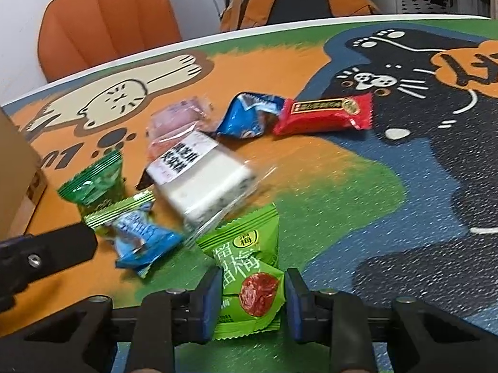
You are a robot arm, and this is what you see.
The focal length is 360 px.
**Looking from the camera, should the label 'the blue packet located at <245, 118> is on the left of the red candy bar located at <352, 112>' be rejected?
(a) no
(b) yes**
(a)

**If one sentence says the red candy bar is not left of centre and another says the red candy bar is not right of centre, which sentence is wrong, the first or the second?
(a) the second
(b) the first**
(a)

